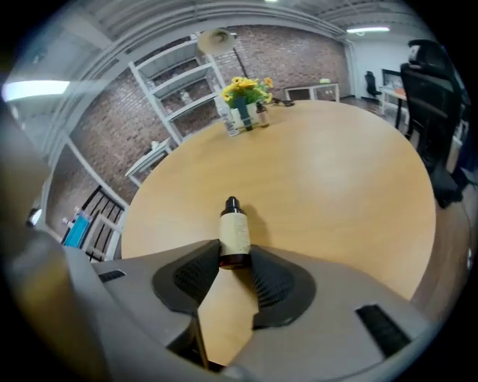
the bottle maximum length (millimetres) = 75
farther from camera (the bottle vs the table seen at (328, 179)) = table
